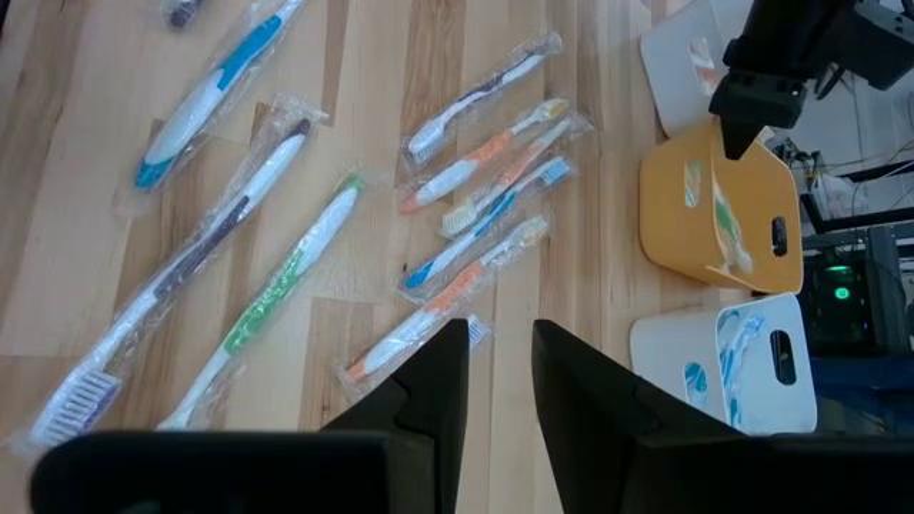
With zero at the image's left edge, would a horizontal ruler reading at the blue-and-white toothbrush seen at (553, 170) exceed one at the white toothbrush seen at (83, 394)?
yes
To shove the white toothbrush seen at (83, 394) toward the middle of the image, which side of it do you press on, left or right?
left
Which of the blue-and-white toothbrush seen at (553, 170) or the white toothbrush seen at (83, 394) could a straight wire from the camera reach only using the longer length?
the blue-and-white toothbrush
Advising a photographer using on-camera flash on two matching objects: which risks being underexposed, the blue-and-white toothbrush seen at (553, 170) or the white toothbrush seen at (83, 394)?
the blue-and-white toothbrush
